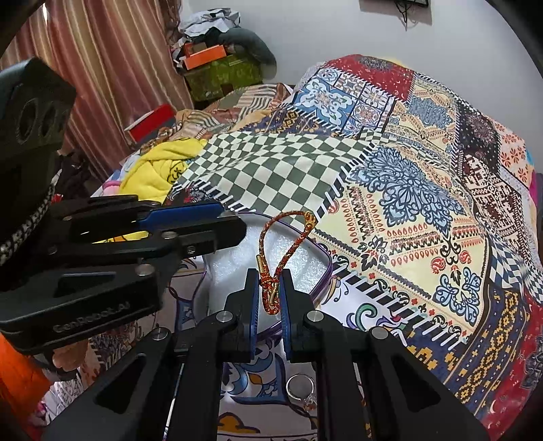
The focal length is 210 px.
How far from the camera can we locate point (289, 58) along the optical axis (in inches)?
45.52

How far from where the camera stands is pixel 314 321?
0.074 meters

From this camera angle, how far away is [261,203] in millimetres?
207

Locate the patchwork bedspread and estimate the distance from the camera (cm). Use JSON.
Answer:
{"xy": [407, 210], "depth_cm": 14.8}

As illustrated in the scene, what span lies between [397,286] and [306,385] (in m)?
0.097

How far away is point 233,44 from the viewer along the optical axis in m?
1.032

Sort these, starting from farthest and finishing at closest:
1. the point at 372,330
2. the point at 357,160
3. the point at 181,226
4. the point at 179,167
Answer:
the point at 179,167 > the point at 357,160 > the point at 181,226 > the point at 372,330

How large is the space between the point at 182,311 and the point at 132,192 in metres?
0.345

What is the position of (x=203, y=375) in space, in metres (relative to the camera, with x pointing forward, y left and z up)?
(0.049, 0.018, -0.046)

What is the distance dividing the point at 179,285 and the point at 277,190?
131mm

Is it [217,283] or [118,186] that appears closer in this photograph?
[217,283]

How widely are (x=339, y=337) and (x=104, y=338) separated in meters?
0.262

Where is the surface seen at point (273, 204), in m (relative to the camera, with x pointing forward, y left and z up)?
(0.202, -0.009, 0.020)

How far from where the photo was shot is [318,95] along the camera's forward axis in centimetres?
38.6

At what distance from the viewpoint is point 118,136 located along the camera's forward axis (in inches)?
48.57

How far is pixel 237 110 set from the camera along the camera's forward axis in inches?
32.82

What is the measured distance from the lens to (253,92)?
868 mm

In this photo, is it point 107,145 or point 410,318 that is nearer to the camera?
point 410,318

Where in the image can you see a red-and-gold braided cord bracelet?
(282, 244)
